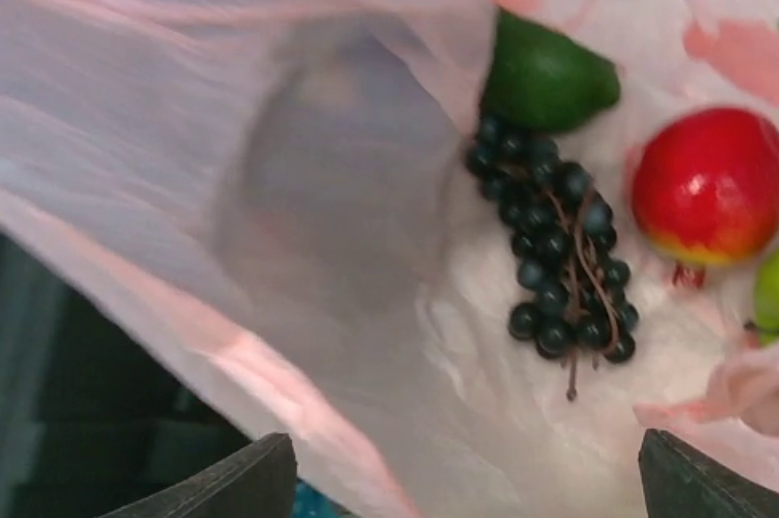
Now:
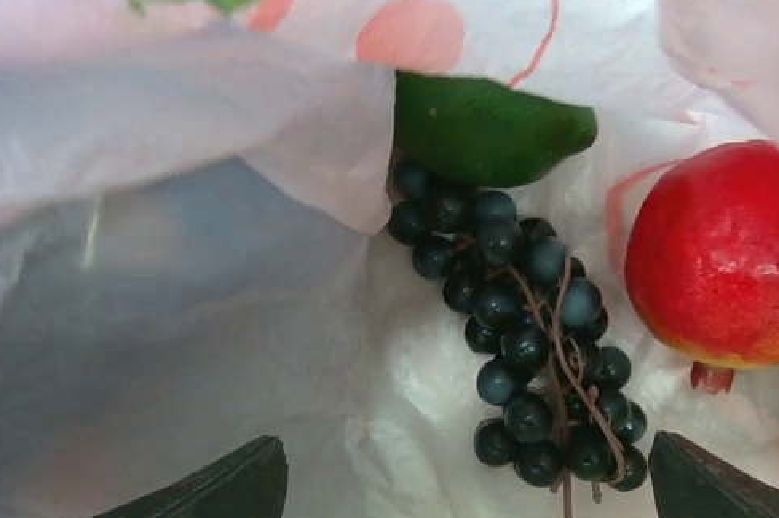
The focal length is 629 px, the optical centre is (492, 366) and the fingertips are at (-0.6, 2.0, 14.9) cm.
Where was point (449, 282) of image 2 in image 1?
[503, 205]
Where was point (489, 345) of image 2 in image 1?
[527, 251]
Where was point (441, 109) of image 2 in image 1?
[517, 65]
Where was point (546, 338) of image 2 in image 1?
[570, 238]
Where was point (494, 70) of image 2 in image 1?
[557, 20]
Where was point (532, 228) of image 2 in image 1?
[568, 164]
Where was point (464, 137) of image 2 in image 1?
[530, 88]
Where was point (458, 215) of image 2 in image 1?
[518, 150]
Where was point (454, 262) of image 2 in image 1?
[509, 189]
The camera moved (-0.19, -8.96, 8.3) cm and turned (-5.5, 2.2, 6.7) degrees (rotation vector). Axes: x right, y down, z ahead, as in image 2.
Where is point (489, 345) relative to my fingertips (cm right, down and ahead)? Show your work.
In image 1: (527, 251)
Lens distortion: small
Without the rotation = (527, 251) rotated by (5.5, -2.2, -6.7) degrees = (486, 186)
Disparity in y = 186 − 345 = -159 px
Pixels from centre = 186 − 366 = -180 px
Depth = (focal length × move down − pixels from centre × move ahead) / disparity = (629 × (-8.96) − (-180) × 8.3) / (-159) = (-5635.84 − (-1494)) / (-159) = -4141.84 / (-159) = 26.0 cm
Right of the camera = (x − centre x) × depth / focal length = (489 − 492) × 26.0 / 629 = -0.1 cm
Down from the camera = (y − centre y) × depth / focal length = (345 − 366) × 26.0 / 629 = -0.9 cm
Offset = (right, down, depth) − fingertips = (-0.1, -0.9, 26.0) − (-0.6, 2.0, 14.9) = (0.5, -2.9, 11.1) cm
Would closing now pinch that exact spot? no
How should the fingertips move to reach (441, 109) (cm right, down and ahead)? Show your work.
In image 1: (517, 65)
Lens distortion: small
Without the rotation = (517, 65) rotated by (5.5, -2.2, -6.7) degrees = (453, -12)
Disparity in y = -12 − 109 = -121 px
Pixels from centre = -12 − 366 = -378 px
Depth = (focal length × move down − pixels from centre × move ahead) / disparity = (629 × (-8.96) − (-378) × 8.3) / (-121) = (-5635.84 − (-3137.4)) / (-121) = -2498.44 / (-121) = 20.6 cm
Right of the camera = (x − centre x) × depth / focal length = (441 − 492) × 20.6 / 629 = -1.7 cm
Down from the camera = (y − centre y) × depth / focal length = (109 − 366) × 20.6 / 629 = -8.4 cm
Offset = (right, down, depth) − fingertips = (-1.7, -8.4, 20.6) − (-0.6, 2.0, 14.9) = (-1.1, -10.4, 5.7) cm
Would closing now pinch that exact spot? no
